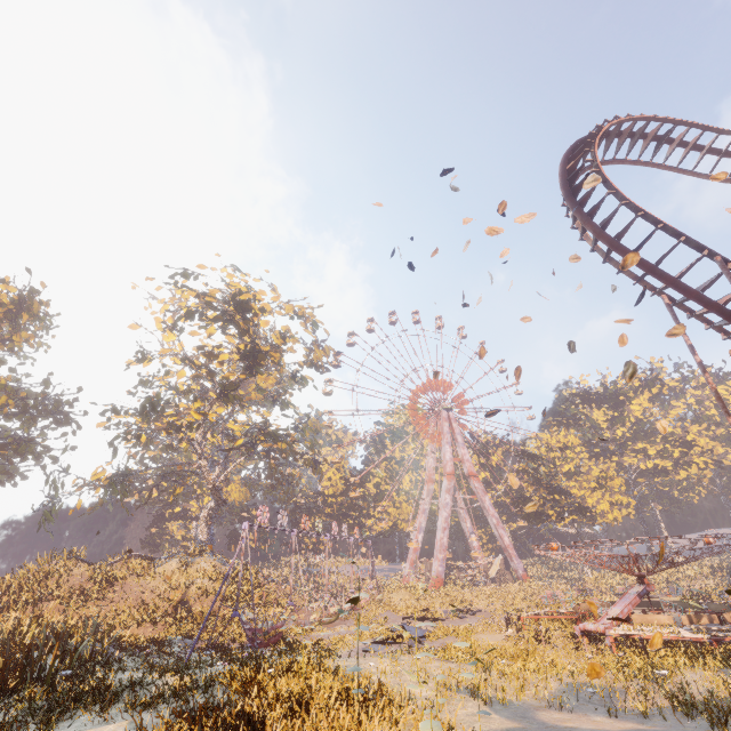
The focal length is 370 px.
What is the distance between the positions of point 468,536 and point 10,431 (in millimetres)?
62512

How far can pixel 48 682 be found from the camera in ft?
31.4

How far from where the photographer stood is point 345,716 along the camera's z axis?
6.40 m

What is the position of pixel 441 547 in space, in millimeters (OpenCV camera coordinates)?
(10313, 24735, 49625)

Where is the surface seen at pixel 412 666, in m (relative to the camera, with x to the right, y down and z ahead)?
(1.46, 9.28, 11.27)

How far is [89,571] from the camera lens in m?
27.4

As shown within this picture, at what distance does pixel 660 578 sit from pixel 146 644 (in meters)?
50.0

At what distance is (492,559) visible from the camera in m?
54.8

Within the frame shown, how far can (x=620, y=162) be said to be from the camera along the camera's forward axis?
20.0 m

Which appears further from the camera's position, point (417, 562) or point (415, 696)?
point (417, 562)

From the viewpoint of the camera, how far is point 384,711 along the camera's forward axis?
7.16 metres

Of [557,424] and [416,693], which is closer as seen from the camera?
[416,693]

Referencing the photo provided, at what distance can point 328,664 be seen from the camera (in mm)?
11359

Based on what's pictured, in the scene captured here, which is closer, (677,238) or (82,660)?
(82,660)

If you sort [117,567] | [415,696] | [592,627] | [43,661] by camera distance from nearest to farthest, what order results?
[415,696]
[43,661]
[592,627]
[117,567]

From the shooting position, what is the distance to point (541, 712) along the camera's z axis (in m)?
8.50

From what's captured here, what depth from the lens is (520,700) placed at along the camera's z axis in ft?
30.2

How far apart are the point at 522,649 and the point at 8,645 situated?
1698 centimetres

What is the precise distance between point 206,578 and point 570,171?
3588 centimetres

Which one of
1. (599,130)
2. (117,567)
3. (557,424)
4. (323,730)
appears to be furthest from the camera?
(557,424)

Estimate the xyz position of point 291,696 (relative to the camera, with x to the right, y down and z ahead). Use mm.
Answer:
(-1567, 7033, 7773)

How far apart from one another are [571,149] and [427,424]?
4904cm

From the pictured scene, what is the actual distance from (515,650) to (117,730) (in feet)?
48.1
